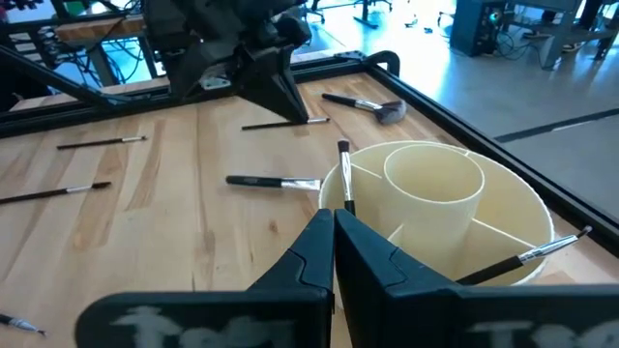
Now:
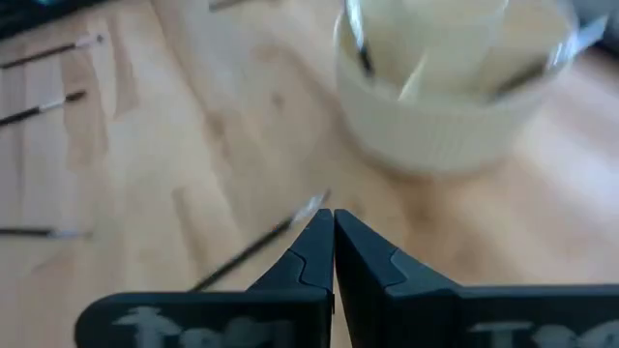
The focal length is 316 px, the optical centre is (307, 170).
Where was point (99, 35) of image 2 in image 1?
[144, 136]
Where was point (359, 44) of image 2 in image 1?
[346, 198]
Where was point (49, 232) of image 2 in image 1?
[11, 320]
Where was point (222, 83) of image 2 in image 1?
[229, 199]
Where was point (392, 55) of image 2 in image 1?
[375, 214]
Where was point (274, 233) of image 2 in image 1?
out of view
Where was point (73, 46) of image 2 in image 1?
[120, 142]
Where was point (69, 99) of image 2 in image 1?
[94, 186]
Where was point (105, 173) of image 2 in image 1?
[92, 266]
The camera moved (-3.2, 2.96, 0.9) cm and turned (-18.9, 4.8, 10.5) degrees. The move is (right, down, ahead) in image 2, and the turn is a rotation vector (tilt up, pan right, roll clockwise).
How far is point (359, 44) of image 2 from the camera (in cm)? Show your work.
Same point in image 1: (346, 198)
Lens distortion: small
With the camera's turn undone = (346, 198) rotated by (18.9, -4.8, -10.5) degrees = (315, 87)
Shift in x = 315 - 359 = -44 px
Pixels from centre = 315 - 307 = 8 px
Depth = (focal length * move right - pixels from centre * move ahead) / shift = (316 * (-3.2) - 8 * 0.9) / (-44) = (-1011.2 - 7.2) / (-44) = -1018.4 / (-44) = 23.1 cm
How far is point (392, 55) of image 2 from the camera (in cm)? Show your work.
Same point in image 1: (375, 214)
Lens distortion: small
With the camera's turn undone = (375, 214) rotated by (18.9, -4.8, -10.5) degrees = (346, 99)
Shift in x = 346 - 392 = -46 px
Pixels from centre = 346 - 307 = 39 px
Depth = (focal length * move right - pixels from centre * move ahead) / shift = (316 * (-3.2) - 39 * 0.9) / (-46) = (-1011.2 - 35.1) / (-46) = -1046.3 / (-46) = 22.7 cm
